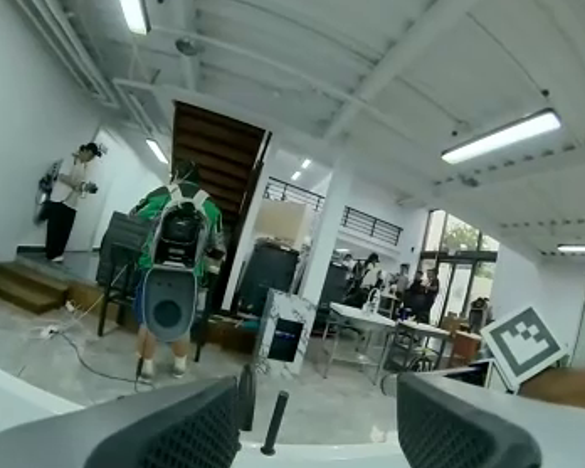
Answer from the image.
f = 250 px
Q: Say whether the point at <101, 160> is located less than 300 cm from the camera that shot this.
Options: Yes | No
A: No
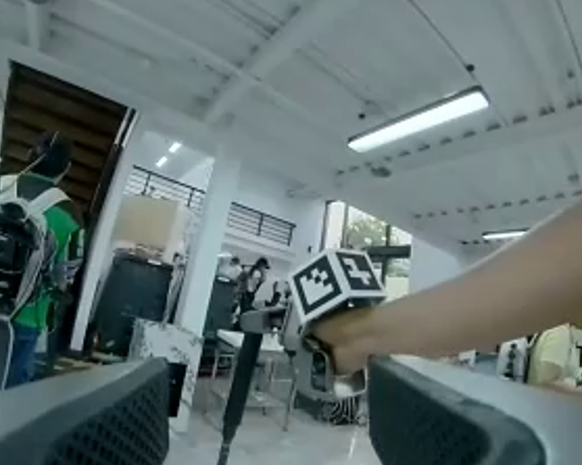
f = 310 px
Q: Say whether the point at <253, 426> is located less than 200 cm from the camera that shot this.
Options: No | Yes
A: No
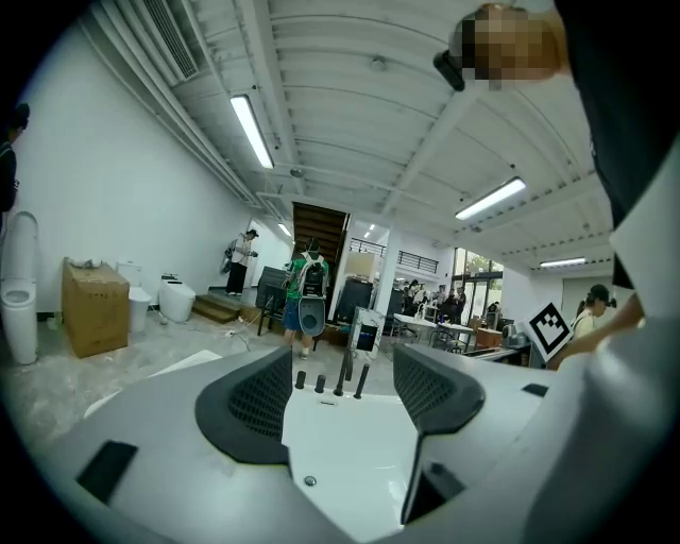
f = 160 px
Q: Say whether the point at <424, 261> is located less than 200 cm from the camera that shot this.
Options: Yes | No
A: No
